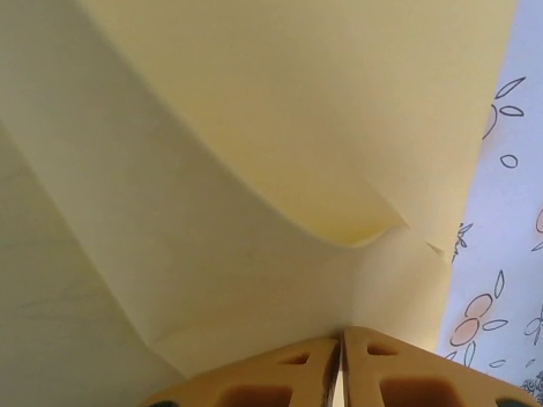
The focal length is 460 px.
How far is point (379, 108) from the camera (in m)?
0.071
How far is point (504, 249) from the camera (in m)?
0.107
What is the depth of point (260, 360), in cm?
7.7
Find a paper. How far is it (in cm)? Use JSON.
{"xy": [364, 71], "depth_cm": 6.7}
